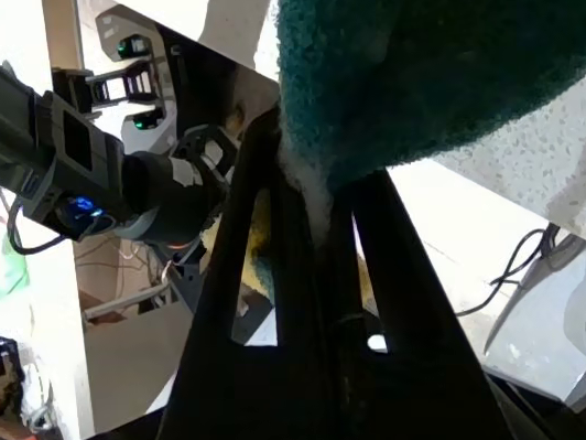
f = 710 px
the spot at pixel (557, 153) observed depth: 359 mm
est. distance the spot at pixel (52, 266) to the spot at pixel (483, 280): 877 mm
the spot at pixel (172, 222) ↔ the spot at pixel (470, 278) distance: 786 mm
the spot at pixel (560, 334) camera distance: 1194 mm
line length the spot at pixel (560, 334) to the spot at pixel (560, 261): 122 mm
the spot at pixel (172, 222) z distance from camera: 669 mm
far object the spot at pixel (52, 266) vs the spot at pixel (483, 280): the spot at pixel (52, 266)
the spot at pixel (560, 261) distance to camera: 1163 mm
